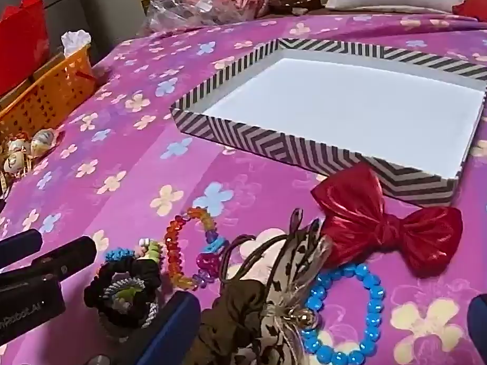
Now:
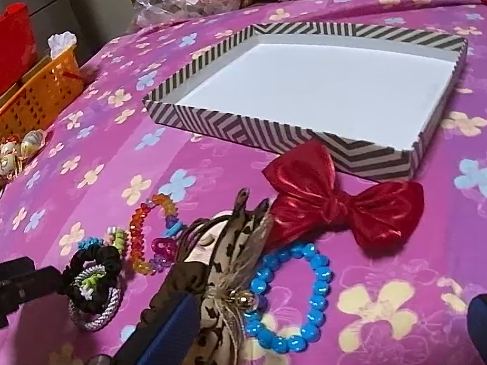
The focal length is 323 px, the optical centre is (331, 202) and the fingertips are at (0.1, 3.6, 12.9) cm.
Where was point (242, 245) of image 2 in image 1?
[298, 264]
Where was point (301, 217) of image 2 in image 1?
[351, 238]
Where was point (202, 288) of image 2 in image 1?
[259, 306]
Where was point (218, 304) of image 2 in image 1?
[278, 322]
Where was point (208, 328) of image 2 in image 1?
[271, 346]
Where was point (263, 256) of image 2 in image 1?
[318, 275]
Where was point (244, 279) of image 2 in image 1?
[301, 298]
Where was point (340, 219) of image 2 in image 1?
[391, 241]
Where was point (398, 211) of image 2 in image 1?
[442, 235]
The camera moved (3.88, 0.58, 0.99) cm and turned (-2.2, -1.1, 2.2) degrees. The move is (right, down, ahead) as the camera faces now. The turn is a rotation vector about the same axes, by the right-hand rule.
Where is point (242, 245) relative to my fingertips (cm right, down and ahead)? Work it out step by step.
Same point in image 1: (298, 264)
Lens distortion: small
Corrected for the turn = (298, 264) rotated by (2.2, 1.1, -2.2) degrees = (307, 252)
Disparity in x = 307 − 242 = 65 px
Pixels from centre = 307 − 331 = -24 px
Depth = (focal length × move right − pixels from centre × move ahead) ÷ disparity = (323 × 3.88 − (-24) × 0.99) ÷ 65 = (1253.24 − (-23.76)) ÷ 65 = 1277 ÷ 65 = 19.6 cm
Right of the camera ≈ -5.5 cm
Down from the camera ≈ 2.7 cm
From the fingertips = (right, down, depth) − fingertips = (-5.5, 2.7, 19.6) − (0.1, 3.6, 12.9) = (-5.6, -0.9, 6.7) cm
Between the fingers? no
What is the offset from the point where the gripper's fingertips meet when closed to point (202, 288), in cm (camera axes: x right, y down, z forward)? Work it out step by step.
Same point in image 1: (259, 306)
Lens distortion: too large to triangulate
Estimated depth ≈ 17.1 cm
Right of the camera ≈ -7.4 cm
Down from the camera ≈ 5.0 cm
From the fingertips = (right, down, depth) − fingertips = (-7.4, 5.0, 17.1) − (0.1, 3.6, 12.9) = (-7.5, 1.4, 4.2) cm
Between the fingers? no
